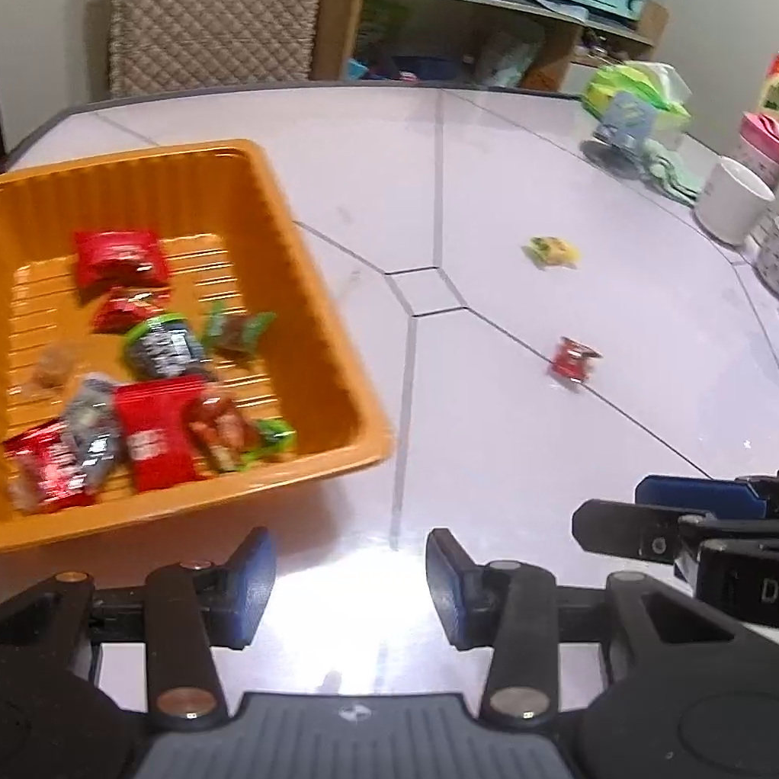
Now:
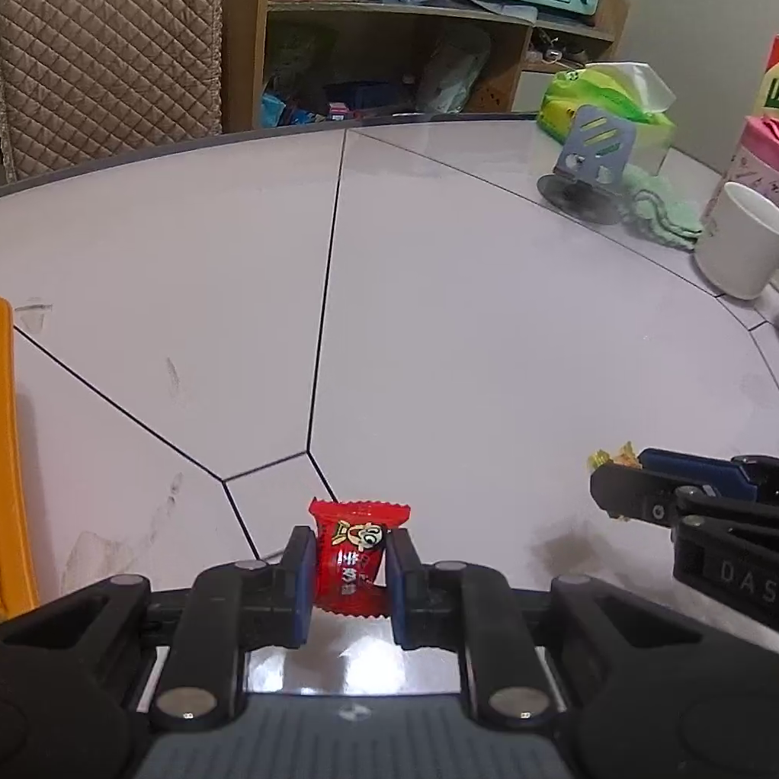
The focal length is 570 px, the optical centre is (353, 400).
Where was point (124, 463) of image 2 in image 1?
[319, 258]
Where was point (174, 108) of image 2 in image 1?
[269, 60]
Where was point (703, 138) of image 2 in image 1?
[724, 137]
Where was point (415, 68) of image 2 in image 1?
[475, 50]
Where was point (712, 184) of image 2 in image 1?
[713, 162]
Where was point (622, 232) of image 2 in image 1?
[641, 186]
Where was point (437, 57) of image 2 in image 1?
[495, 43]
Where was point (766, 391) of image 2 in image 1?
[740, 301]
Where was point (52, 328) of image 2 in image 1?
hidden
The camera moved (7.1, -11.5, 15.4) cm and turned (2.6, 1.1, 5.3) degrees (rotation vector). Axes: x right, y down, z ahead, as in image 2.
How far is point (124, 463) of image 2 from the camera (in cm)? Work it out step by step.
In image 1: (319, 258)
Lens distortion: too large to triangulate
Estimated depth ≈ 26.4 cm
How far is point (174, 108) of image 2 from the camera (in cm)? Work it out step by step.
In image 1: (269, 60)
Lens distortion: too large to triangulate
Estimated depth ≈ 94.0 cm
